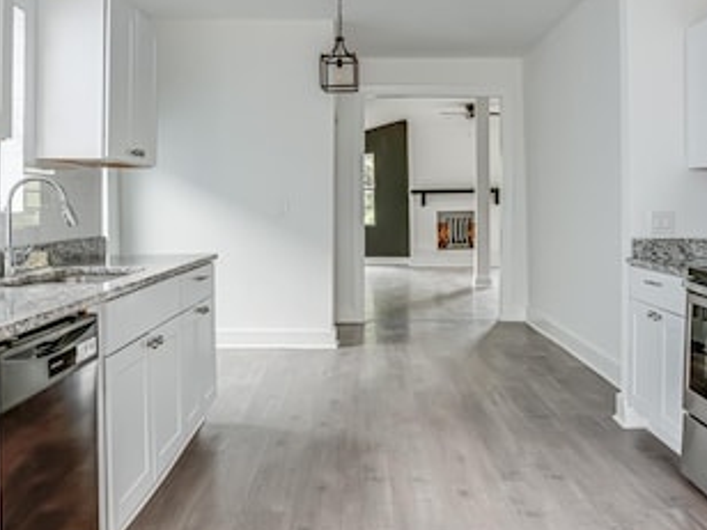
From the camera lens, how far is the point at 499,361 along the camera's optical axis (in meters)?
5.38

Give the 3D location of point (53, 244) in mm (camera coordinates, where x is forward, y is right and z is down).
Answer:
(3237, -1320, -99)

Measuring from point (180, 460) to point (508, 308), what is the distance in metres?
4.42

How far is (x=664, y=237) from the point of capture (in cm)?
363

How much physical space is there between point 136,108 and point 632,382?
282cm

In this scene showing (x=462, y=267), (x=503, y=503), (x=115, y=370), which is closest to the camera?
(x=115, y=370)

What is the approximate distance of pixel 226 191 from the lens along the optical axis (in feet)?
19.1

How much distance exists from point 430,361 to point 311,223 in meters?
1.44

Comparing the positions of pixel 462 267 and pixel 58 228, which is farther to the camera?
pixel 462 267

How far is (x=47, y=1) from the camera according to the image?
305 centimetres

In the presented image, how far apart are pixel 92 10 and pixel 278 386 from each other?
101 inches

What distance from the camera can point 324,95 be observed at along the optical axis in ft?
18.7

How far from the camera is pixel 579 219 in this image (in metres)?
5.41

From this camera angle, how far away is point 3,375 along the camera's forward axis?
1.66 m

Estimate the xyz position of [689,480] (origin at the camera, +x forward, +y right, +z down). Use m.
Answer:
(2.99, 1.38, 0.88)

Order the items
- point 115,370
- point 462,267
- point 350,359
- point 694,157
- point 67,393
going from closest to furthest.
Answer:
point 67,393
point 115,370
point 694,157
point 350,359
point 462,267

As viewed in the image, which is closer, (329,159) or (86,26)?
(86,26)

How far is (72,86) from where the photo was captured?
3.10 meters

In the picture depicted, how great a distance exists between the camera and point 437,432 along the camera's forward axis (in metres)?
3.73

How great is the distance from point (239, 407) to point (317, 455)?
969mm

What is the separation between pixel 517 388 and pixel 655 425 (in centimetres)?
124

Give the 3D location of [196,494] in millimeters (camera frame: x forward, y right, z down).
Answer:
(3014, -629, 913)

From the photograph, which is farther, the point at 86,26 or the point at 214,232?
the point at 214,232
